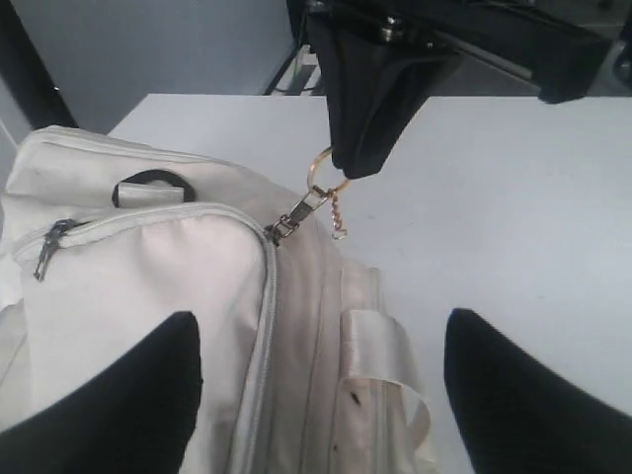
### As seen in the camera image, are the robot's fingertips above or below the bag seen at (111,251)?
Below.

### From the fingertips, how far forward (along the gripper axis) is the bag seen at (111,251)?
5.7 inches.

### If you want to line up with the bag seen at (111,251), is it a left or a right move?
Left.

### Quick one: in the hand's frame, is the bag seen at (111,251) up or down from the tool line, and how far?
Down 1.6 inches.

